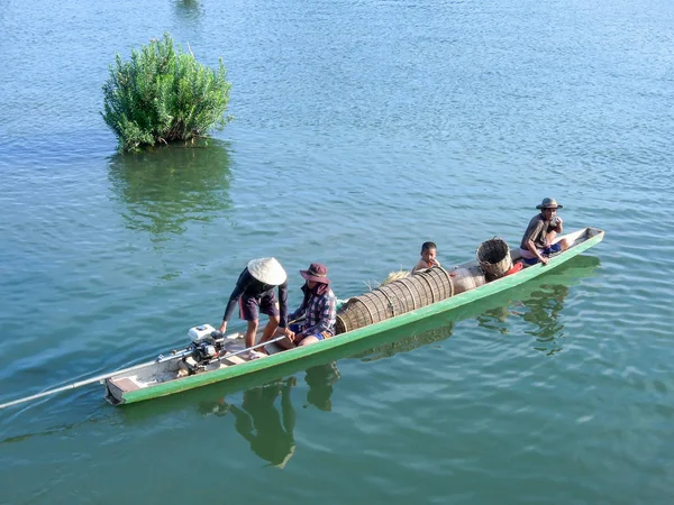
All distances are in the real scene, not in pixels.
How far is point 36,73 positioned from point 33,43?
5.60 metres

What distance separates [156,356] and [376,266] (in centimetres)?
517

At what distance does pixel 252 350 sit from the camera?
1149 cm

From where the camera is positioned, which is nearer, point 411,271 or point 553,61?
point 411,271

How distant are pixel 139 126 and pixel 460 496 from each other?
634 inches

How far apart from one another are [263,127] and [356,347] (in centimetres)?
1354

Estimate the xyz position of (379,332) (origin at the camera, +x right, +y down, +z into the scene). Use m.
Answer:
(0.70, 1.34, 12.72)

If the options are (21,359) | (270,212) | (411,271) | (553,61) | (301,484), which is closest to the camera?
(301,484)

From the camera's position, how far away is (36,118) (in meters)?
24.7

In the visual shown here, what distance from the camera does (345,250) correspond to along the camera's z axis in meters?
16.0

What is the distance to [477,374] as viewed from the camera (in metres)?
11.7

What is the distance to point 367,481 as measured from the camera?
30.5 ft

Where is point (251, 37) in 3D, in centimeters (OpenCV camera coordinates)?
(-397, -995, 3525)

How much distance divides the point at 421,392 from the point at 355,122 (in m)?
14.8

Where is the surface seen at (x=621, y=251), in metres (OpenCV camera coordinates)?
(6.10, -0.01, 16.33)

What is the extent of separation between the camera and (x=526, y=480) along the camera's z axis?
9.36m

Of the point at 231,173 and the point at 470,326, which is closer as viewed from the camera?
the point at 470,326

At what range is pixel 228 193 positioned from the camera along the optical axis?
19422 mm

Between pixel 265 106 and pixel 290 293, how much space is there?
13.6 metres

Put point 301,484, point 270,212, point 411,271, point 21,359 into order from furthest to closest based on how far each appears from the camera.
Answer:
point 270,212 → point 411,271 → point 21,359 → point 301,484

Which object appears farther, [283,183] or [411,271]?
[283,183]

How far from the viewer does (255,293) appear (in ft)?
37.0

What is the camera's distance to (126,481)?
9250 millimetres
